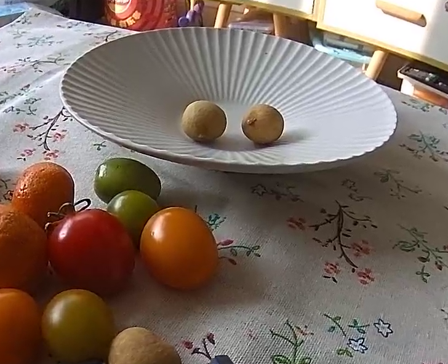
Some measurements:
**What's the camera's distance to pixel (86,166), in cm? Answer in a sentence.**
Pixel (86,166) has a depth from the camera of 25.9 cm.

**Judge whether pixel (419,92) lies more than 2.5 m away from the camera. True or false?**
false

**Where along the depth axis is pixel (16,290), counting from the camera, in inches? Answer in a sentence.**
Pixel (16,290) is at a depth of 6.0 in.

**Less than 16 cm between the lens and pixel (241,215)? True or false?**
false

